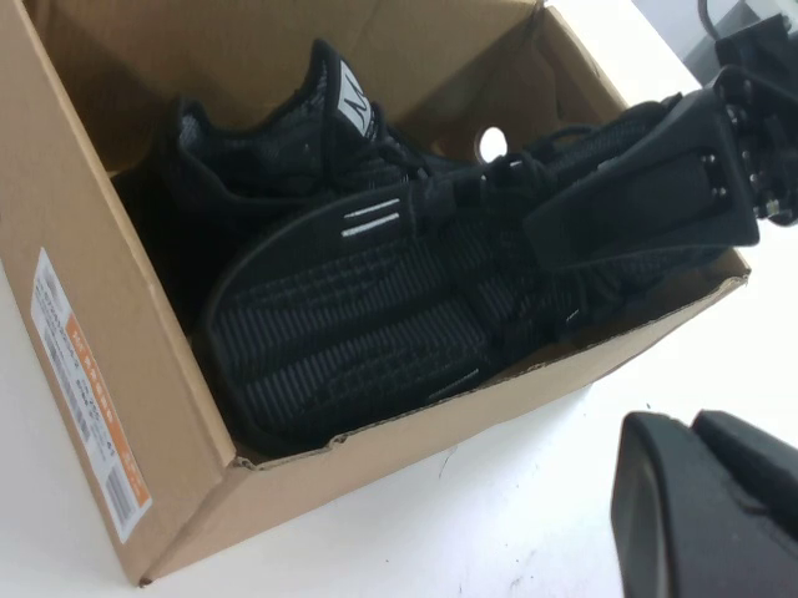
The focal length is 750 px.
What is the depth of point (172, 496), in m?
0.24
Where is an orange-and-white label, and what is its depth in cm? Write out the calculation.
Location: (89, 395)
Edge pixels: (37, 269), (136, 520)
Apparent span = √((136 - 37)² + (520 - 269)²) = 270 px
Actual span ≈ 10.6 cm
Distance from the camera = focal length · actual span / apparent span = 750 · 10.6 / 270 = 29.4 cm
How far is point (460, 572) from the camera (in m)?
0.37
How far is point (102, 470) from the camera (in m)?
0.29
